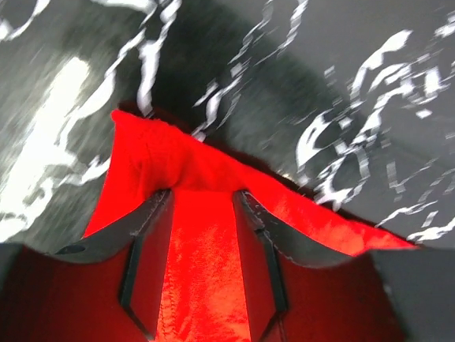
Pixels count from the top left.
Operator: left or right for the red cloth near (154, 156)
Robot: Left
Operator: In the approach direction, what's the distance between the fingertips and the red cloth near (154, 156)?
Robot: Approx. 0.7 centimetres
